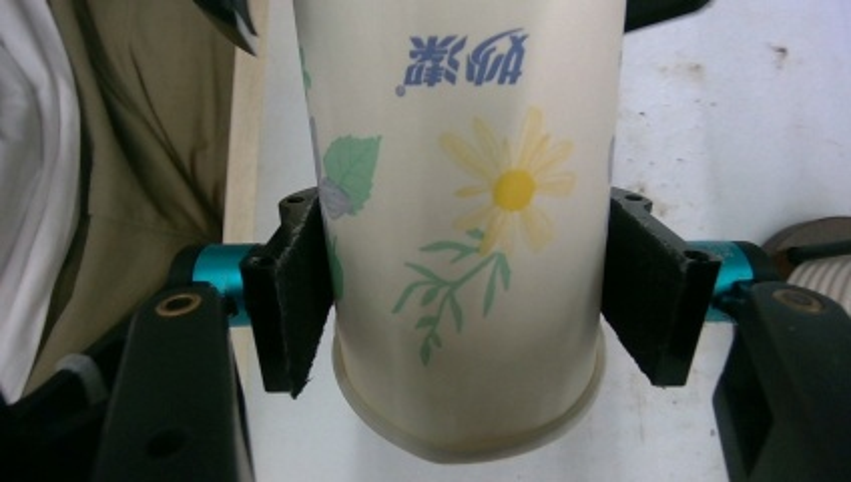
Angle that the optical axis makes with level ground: 79°
